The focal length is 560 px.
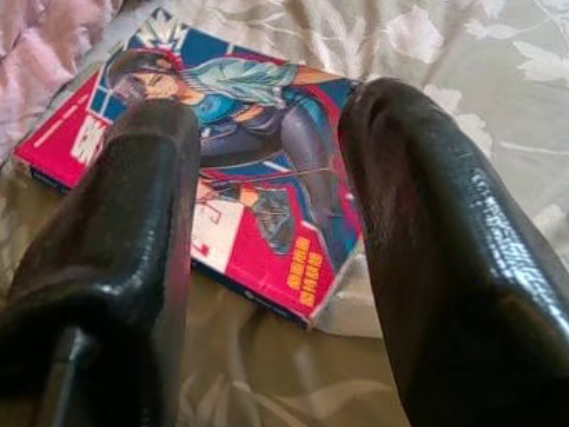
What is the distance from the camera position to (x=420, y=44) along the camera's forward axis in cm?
38.9

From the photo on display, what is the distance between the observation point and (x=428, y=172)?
0.225 ft

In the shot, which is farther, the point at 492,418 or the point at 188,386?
the point at 188,386

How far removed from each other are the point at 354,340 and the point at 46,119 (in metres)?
0.237

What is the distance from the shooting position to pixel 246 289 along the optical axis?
27.9cm

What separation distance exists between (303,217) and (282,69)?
0.115 meters

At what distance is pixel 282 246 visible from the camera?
28.7 cm

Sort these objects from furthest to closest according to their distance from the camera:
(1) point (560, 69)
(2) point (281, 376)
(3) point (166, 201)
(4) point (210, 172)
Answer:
(1) point (560, 69)
(4) point (210, 172)
(2) point (281, 376)
(3) point (166, 201)

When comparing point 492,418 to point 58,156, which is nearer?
point 492,418

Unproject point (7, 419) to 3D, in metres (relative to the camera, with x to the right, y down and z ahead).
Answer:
(-0.033, 0.025, 0.066)

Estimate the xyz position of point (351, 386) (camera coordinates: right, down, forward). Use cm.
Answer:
(3.1, 8.0, 26.2)

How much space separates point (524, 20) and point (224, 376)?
0.325 meters

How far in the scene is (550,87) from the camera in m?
0.363

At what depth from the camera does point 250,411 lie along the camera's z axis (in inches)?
10.98

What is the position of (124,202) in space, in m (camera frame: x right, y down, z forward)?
(-0.020, -0.001, 0.068)

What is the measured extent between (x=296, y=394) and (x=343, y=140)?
19.3 centimetres

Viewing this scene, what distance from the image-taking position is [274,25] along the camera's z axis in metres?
0.403

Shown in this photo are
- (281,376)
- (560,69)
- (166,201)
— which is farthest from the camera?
(560,69)

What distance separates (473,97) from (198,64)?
0.595 feet

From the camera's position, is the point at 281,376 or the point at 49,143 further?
the point at 49,143

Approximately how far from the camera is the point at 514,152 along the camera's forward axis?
33.2 cm

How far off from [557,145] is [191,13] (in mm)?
268

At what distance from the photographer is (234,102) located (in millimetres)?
346
